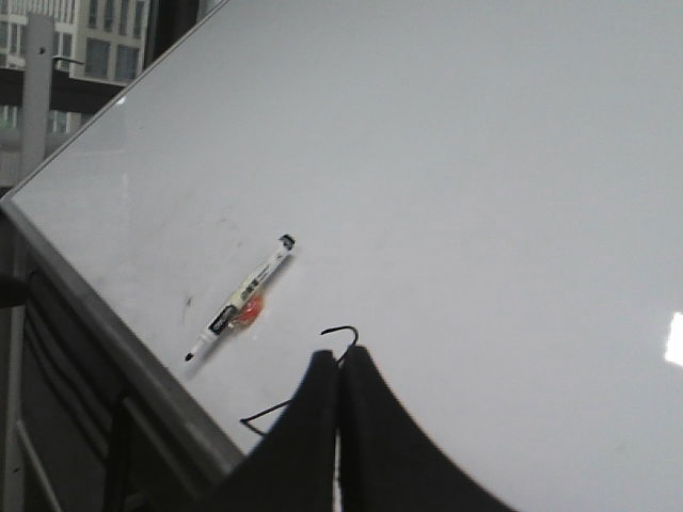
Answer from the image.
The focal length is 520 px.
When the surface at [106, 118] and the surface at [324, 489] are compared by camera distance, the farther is the surface at [106, 118].
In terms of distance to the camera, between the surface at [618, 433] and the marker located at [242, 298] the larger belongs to the marker located at [242, 298].
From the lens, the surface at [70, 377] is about seventy-four centimetres away.
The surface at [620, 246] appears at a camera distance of thirty-five centimetres.
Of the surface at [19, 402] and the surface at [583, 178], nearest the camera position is the surface at [583, 178].
